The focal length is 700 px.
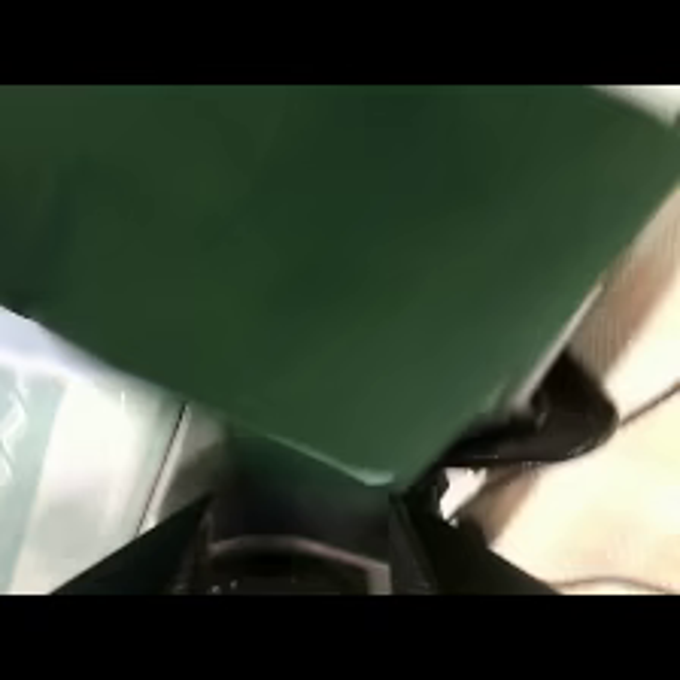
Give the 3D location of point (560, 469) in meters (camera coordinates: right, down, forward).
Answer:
(0.160, 0.055, 0.421)

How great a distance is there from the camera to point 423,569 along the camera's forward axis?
16.0 centimetres

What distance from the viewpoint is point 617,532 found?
1.476 ft

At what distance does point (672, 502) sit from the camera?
0.44 meters

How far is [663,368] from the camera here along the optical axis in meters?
0.40

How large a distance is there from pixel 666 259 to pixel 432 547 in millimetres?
285

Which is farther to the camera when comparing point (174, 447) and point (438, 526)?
point (174, 447)

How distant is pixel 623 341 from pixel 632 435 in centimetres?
6.5

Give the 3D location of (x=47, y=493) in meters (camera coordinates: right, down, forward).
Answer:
(-0.136, 0.063, 0.381)

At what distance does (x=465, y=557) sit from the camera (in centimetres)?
14.8

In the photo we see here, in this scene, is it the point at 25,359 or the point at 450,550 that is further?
the point at 25,359

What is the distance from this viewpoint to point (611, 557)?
0.46 meters

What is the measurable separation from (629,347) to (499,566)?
288 millimetres

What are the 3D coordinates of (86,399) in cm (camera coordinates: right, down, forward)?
(-10.8, 1.1, 35.9)

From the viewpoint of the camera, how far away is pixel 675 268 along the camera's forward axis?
0.37m

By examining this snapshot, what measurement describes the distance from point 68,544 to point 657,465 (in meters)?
0.36

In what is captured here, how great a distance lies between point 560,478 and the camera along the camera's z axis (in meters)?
0.42

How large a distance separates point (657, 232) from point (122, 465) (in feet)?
1.01

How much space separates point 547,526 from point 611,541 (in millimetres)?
49

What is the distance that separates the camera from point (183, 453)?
37.9 cm

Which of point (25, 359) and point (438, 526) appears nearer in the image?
point (438, 526)
